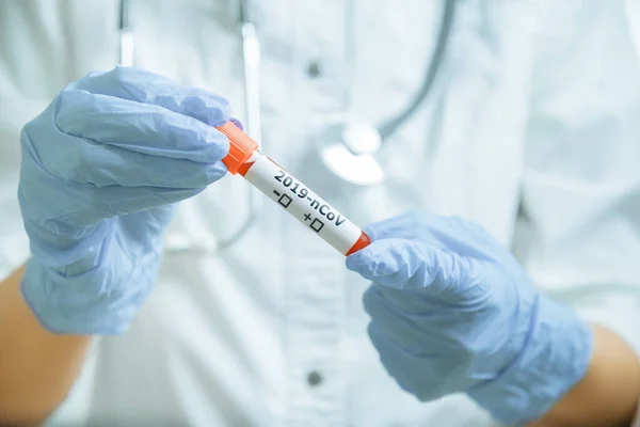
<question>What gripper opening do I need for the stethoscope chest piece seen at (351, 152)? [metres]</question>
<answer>0.047 m</answer>
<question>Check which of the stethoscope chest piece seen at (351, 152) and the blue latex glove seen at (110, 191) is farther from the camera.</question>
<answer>the stethoscope chest piece</answer>
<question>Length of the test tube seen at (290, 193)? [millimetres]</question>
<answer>94 mm</answer>
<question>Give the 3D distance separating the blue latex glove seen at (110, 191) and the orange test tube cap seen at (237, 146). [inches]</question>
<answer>2.7 in</answer>
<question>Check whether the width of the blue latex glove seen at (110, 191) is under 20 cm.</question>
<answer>yes</answer>
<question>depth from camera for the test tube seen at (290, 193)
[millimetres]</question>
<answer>503 mm</answer>
